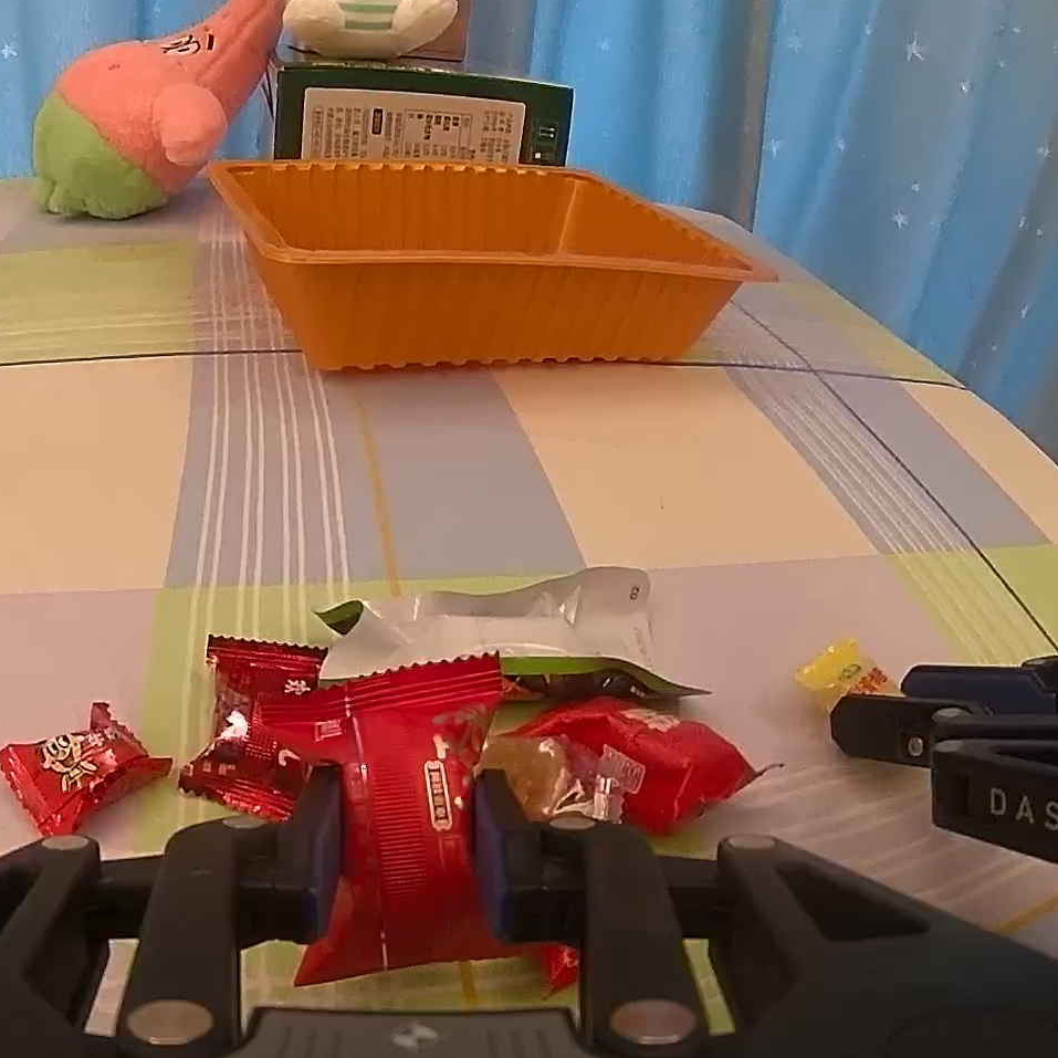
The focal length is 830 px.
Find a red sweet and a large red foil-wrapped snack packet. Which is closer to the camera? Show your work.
Red sweet: at (62, 776), depth: about 18.8 cm
Large red foil-wrapped snack packet: at (407, 732), depth: about 15.7 cm
Comparison: 15.7 < 18.8
Answer: large red foil-wrapped snack packet
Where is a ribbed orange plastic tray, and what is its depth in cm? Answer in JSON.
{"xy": [400, 262], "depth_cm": 32.3}
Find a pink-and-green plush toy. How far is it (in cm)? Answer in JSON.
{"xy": [136, 117], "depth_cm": 49.9}
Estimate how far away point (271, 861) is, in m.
0.10
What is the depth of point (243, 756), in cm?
18.3
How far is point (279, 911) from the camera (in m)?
0.09
